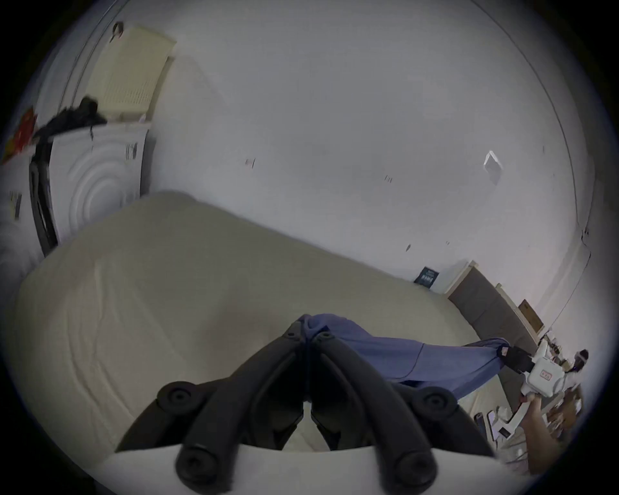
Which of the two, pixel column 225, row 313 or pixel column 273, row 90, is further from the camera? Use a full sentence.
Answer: Seen from the camera, of pixel column 225, row 313 and pixel column 273, row 90 the further one is pixel column 273, row 90.
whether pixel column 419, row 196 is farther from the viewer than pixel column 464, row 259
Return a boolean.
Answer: False
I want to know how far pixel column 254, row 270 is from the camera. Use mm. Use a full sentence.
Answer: The estimated depth of pixel column 254, row 270 from the camera is 568 mm.
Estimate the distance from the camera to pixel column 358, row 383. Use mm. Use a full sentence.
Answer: From the lens, pixel column 358, row 383 is about 55 mm away.
